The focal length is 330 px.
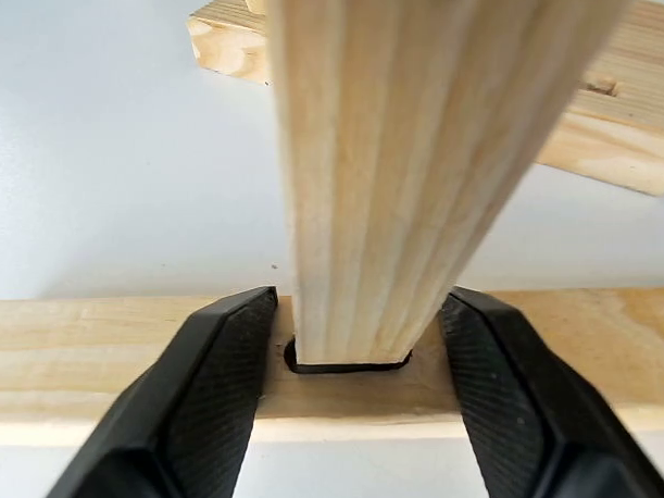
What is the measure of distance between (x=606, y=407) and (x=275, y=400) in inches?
2.66

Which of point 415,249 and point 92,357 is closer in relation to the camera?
point 415,249

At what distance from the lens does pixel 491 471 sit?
0.062 meters

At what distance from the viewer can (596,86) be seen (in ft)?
0.465

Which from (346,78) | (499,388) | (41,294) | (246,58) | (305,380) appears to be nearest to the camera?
(346,78)

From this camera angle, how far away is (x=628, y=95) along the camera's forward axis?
5.37 inches

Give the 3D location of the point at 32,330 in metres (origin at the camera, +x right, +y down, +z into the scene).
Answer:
(-0.085, 0.023, 0.095)

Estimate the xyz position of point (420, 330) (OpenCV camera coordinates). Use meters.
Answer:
(0.019, 0.017, 0.067)

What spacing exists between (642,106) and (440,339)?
5.32 inches

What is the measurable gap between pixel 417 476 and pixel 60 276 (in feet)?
0.444

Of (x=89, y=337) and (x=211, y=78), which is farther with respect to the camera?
(x=211, y=78)

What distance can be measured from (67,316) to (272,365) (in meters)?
0.063

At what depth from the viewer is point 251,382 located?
7.6 centimetres

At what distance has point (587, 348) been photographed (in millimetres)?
86

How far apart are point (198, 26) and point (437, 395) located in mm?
211

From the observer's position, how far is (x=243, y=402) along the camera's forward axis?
7.2 cm

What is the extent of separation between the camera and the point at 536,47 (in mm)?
31

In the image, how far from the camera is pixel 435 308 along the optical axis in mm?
62

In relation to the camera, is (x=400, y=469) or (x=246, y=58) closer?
(x=400, y=469)

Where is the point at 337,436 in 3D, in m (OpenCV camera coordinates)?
(0.001, 0.048, 0.082)

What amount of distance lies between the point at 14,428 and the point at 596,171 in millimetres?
221

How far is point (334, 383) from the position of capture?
8.1 centimetres

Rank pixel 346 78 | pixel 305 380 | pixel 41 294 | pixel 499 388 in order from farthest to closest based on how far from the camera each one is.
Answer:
1. pixel 41 294
2. pixel 305 380
3. pixel 499 388
4. pixel 346 78
